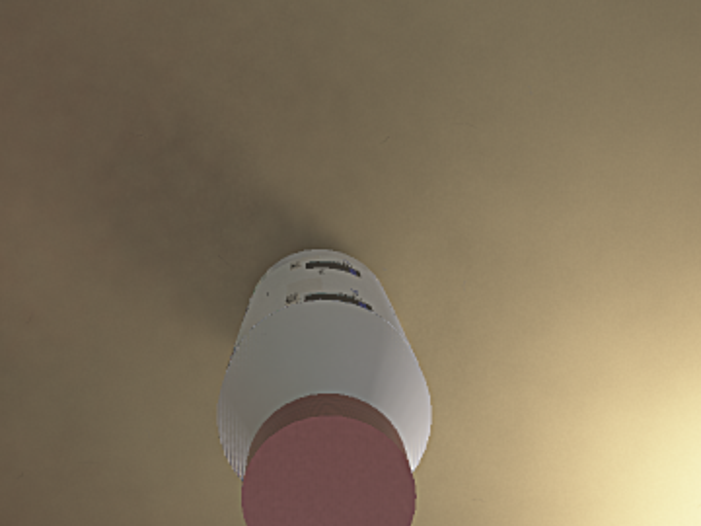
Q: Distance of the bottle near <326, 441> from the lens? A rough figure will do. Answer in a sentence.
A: I'd estimate 151mm.
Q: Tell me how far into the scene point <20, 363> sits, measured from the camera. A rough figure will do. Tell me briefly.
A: Looks like 293mm.
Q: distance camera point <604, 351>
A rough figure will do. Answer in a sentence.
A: It's roughly 301mm from the lens.
